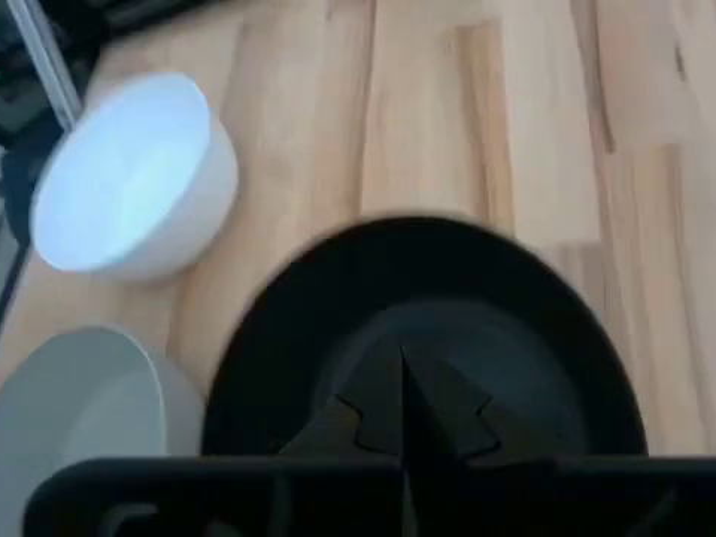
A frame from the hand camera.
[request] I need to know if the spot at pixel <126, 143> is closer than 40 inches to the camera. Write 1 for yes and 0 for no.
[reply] 1
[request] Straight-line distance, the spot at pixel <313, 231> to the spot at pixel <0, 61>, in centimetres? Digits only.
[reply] 56.8
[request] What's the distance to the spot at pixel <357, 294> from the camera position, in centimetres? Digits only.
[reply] 20.9
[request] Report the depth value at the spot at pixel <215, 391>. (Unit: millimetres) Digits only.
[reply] 195
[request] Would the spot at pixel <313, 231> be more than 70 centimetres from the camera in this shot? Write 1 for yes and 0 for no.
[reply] 0
